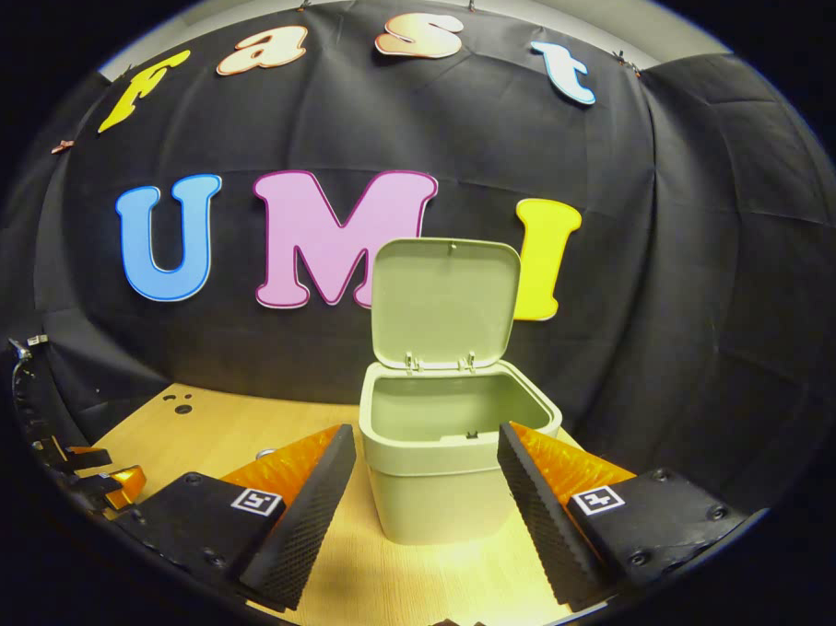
Can you estimate how wide the lid near column 443, row 279 actually is? Answer in mm. Digits only.
Answer: 189
If you measured straight from the pale yellow-green plastic garbage bin near column 443, row 389 to the lid near column 443, row 279 with a ruler, what would you get? Answer in mm. Digits only.
Answer: 193
From the camera, how far is the pale yellow-green plastic garbage bin near column 443, row 389? Answer in mm. Digits only.
Answer: 431
depth of the lid near column 443, row 279
Answer in mm. Digits only.
Answer: 365
